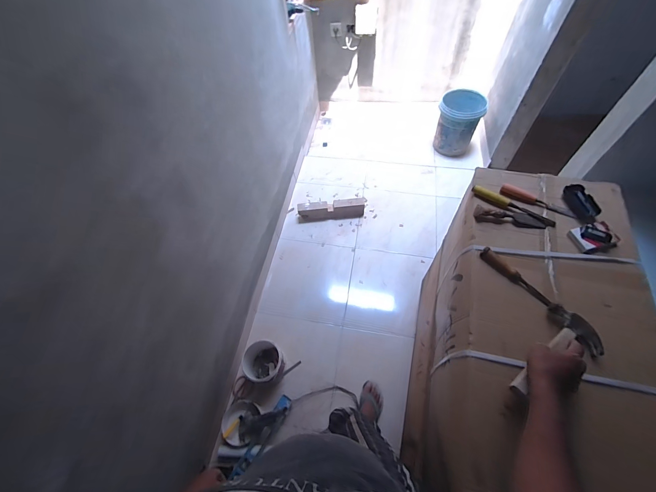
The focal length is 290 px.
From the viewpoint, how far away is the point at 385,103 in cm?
241.5

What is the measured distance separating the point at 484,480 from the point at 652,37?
5.741 ft

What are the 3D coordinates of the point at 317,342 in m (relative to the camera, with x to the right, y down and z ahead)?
(-0.054, 0.499, 1.506)

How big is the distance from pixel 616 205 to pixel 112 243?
4.493 feet

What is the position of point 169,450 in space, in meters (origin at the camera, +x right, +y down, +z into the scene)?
(-0.555, 0.718, 1.021)

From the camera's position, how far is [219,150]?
1091mm

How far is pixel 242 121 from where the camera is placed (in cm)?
122.4

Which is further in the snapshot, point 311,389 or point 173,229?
point 311,389

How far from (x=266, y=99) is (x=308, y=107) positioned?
88.2 centimetres

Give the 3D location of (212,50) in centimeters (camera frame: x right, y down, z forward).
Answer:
(-39.2, -66.7, 98.8)

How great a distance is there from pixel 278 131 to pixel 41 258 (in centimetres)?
126.4

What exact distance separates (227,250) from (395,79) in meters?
1.93

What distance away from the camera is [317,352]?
1.49 metres

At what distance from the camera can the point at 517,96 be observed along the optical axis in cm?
169.0

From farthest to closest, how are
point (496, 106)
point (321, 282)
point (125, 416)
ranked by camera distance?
point (496, 106)
point (321, 282)
point (125, 416)

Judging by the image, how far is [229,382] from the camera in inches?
55.75

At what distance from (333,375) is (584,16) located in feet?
6.73

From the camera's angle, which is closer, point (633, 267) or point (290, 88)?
point (633, 267)

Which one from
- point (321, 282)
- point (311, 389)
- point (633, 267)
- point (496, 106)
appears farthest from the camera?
point (496, 106)

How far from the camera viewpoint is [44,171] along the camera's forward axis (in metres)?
0.55

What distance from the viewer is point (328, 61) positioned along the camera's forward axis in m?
2.21

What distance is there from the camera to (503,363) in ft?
2.02
